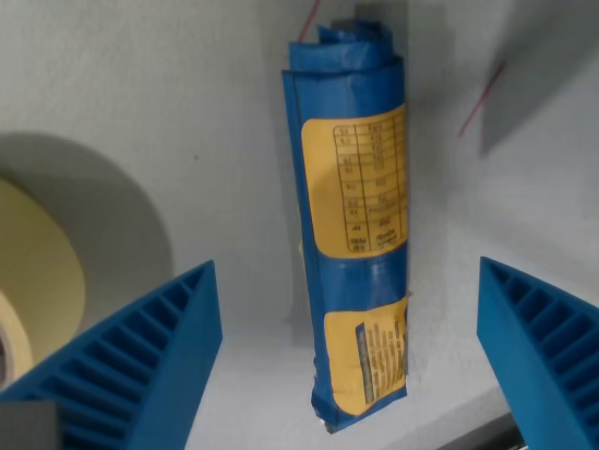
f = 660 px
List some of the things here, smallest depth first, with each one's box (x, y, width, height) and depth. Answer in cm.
- blue rolled wrapper: [283, 21, 125, 410]; 20.1 cm
- yellow tape roll: [0, 179, 85, 205]; 23.5 cm

